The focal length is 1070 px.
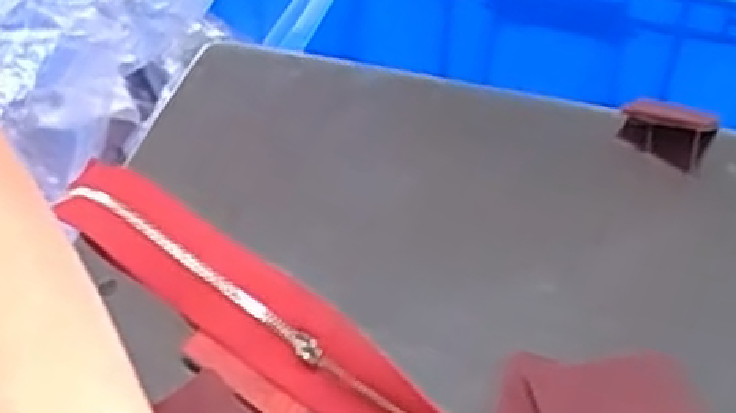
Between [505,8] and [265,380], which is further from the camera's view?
[505,8]

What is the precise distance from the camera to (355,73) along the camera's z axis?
47.4 centimetres

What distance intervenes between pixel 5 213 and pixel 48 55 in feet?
1.454

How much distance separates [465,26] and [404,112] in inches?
19.93

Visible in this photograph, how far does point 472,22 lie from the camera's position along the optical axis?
0.945 meters

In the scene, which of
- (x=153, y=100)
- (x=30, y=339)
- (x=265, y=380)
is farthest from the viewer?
(x=153, y=100)

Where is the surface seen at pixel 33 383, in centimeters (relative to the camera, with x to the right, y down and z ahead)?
(-8.4, 4.4, 27.1)

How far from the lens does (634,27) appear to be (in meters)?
0.896

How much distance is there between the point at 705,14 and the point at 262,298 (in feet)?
2.046

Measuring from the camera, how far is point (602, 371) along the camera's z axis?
14.23 inches

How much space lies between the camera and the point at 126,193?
41.1 centimetres

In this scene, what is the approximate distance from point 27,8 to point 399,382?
473 millimetres

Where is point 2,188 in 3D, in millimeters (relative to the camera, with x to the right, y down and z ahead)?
(-105, -5, 304)

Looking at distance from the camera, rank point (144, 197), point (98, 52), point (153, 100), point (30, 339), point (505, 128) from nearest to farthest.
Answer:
point (30, 339)
point (144, 197)
point (505, 128)
point (98, 52)
point (153, 100)

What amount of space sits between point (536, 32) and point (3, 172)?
2.248ft

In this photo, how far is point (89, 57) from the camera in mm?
705

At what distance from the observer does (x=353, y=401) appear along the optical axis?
34.2cm

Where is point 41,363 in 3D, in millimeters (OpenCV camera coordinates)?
(-84, 40, 276)

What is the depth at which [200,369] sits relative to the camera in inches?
14.02

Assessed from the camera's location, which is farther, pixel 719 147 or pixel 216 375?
pixel 719 147

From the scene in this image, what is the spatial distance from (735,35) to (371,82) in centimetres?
51.3

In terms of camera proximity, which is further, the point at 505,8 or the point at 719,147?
the point at 505,8

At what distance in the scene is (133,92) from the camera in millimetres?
876
